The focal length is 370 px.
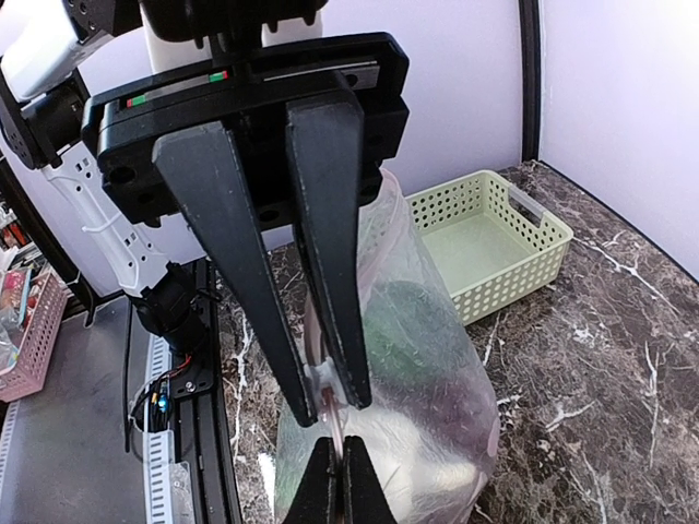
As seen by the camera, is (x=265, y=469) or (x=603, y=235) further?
(x=603, y=235)

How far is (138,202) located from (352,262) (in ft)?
0.229

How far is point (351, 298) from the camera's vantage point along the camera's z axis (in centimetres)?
8.8

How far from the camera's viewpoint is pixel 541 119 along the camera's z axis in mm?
687

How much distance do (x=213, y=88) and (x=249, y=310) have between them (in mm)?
58

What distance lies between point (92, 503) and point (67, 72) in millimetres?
509

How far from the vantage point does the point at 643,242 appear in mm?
481

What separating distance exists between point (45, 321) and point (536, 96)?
1111 millimetres

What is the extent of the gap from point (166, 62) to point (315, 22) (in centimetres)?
4.6

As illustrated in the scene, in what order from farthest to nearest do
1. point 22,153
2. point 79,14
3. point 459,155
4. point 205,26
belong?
point 459,155
point 22,153
point 79,14
point 205,26

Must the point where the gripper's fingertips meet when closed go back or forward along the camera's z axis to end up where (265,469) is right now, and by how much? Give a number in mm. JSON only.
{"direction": "forward", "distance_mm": 278}

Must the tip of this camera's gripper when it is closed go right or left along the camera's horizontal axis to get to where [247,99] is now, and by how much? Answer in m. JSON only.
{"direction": "left", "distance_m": 0.024}

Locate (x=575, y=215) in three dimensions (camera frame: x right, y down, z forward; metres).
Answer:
(0.414, -0.083, 0.566)

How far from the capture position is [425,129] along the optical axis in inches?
26.18

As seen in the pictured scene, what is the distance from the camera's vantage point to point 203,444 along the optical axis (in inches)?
15.97

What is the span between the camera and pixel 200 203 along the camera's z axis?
0.081 metres

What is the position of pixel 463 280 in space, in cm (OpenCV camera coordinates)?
(17.8, 2.5, 51.6)

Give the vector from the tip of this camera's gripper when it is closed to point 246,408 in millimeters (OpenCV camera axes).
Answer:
(-117, 132, 345)

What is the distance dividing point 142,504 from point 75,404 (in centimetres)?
24.1

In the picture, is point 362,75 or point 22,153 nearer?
point 362,75

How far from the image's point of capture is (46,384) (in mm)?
525

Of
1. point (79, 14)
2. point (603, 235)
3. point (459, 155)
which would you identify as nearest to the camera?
point (79, 14)

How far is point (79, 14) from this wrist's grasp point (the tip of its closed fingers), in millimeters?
241

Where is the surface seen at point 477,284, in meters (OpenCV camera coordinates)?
(0.158, 0.025, 0.406)

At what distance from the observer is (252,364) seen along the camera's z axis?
489mm

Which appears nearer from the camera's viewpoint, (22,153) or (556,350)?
(22,153)

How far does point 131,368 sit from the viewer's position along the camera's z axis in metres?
0.521
